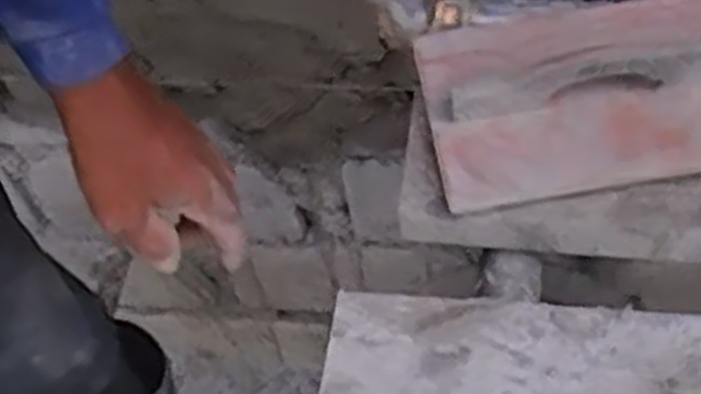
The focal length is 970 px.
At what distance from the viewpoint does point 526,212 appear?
2.166ft

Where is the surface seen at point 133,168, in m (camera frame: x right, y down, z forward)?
(-0.117, -0.016, 0.539)

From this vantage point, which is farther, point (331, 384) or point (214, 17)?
point (214, 17)

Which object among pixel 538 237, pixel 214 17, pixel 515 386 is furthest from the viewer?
pixel 214 17

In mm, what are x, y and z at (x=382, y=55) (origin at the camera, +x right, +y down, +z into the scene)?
(35, -153, 1039)

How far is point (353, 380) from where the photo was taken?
0.617m

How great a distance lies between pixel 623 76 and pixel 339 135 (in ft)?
1.816

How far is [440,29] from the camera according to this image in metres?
0.726

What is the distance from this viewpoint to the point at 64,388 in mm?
786

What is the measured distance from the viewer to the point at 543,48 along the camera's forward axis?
702 millimetres

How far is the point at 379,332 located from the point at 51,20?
281 millimetres

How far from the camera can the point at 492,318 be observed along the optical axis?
24.66 inches

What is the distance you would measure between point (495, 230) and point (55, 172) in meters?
0.886

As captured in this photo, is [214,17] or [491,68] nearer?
[491,68]

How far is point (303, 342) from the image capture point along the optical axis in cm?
160.4

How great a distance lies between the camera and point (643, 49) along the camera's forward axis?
64.4cm

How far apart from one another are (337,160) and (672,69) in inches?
24.77

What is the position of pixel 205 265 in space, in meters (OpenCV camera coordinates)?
(-0.215, 0.100, 1.487)

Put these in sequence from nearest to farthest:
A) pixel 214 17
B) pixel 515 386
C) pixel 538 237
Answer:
1. pixel 515 386
2. pixel 538 237
3. pixel 214 17

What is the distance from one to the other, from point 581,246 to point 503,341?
100 mm

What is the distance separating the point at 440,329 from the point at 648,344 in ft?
0.429

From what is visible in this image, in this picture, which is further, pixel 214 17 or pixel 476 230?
pixel 214 17

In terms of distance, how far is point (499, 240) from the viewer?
68.8 cm
